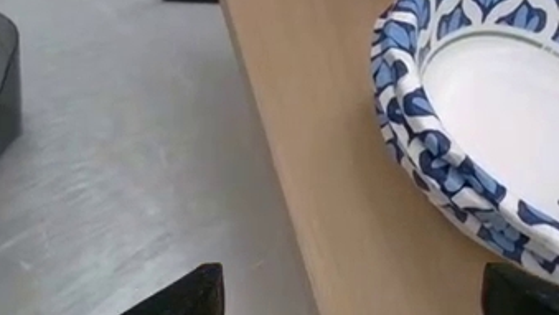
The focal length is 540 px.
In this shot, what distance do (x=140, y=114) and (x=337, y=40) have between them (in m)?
0.19

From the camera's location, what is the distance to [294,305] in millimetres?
380

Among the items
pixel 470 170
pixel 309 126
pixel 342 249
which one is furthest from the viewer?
pixel 309 126

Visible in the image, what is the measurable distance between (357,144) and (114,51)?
27.7cm

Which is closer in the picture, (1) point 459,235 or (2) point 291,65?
(1) point 459,235

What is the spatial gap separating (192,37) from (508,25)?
11.72 inches

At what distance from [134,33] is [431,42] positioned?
30.5cm

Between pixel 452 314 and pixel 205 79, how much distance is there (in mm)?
316

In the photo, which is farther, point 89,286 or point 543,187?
point 89,286

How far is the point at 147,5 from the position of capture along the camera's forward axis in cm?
51.1

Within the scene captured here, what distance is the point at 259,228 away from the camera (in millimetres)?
408

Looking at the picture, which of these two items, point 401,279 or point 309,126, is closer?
point 401,279

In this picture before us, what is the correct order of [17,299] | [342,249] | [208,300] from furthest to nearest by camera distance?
[17,299]
[342,249]
[208,300]

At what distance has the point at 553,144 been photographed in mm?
268

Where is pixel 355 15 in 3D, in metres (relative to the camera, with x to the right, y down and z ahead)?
(0.048, -0.088, 0.338)

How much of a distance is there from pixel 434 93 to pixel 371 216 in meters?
0.07

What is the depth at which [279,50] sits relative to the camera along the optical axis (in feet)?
1.00

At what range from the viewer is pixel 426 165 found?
19.8cm

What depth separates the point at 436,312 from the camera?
0.23m

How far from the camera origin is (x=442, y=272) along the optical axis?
0.24m

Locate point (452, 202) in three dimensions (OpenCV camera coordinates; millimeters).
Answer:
(65, 17, 196)

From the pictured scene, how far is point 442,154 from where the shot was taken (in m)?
0.19

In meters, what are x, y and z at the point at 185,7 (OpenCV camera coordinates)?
(-0.088, -0.142, 0.523)
